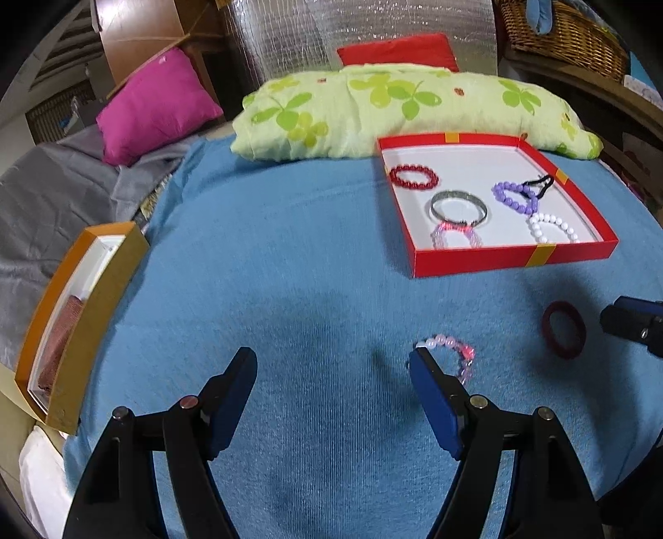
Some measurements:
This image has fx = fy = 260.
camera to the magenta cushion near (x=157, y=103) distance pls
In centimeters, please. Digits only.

44.6

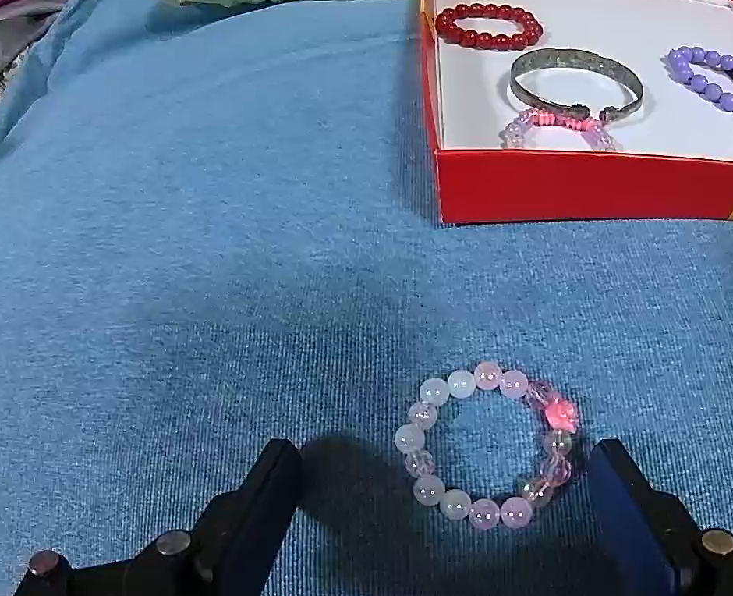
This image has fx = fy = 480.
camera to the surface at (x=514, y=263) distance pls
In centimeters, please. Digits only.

15.0

